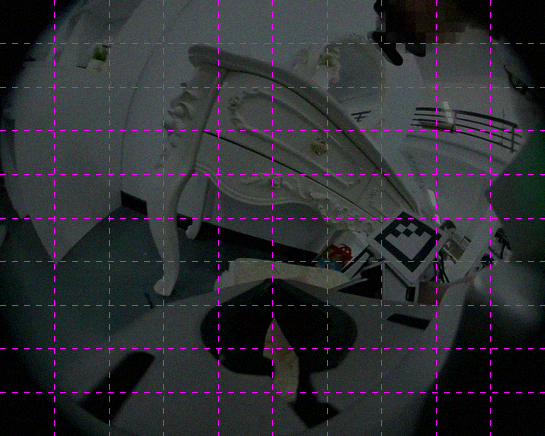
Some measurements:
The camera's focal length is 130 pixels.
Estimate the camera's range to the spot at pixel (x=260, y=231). The range from the camera to the spot at pixel (x=260, y=231) is 0.845 meters.
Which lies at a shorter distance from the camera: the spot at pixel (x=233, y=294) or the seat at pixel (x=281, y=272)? Of the seat at pixel (x=281, y=272) and the spot at pixel (x=233, y=294), the one nearer the lens is the spot at pixel (x=233, y=294).
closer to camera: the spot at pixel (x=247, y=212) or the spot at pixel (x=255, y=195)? Between the spot at pixel (x=247, y=212) and the spot at pixel (x=255, y=195), the one that comes first in depth is the spot at pixel (x=255, y=195).
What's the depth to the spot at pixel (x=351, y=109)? The spot at pixel (x=351, y=109) sits 3.172 meters from the camera.
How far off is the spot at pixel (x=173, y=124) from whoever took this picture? Looking through the camera, the spot at pixel (x=173, y=124) is about 0.166 meters away.
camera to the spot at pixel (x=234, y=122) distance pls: By my estimate, the spot at pixel (x=234, y=122) is 0.176 meters from the camera.
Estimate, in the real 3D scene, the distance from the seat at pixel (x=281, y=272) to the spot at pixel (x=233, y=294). The distance of the seat at pixel (x=281, y=272) from the spot at pixel (x=233, y=294) is about 0.186 meters.
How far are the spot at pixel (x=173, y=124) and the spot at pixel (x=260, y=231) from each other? Between the spot at pixel (x=173, y=124) and the spot at pixel (x=260, y=231), the distance is 0.735 meters.
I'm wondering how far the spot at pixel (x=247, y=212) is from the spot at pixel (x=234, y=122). The spot at pixel (x=234, y=122) and the spot at pixel (x=247, y=212) are 0.607 meters apart.
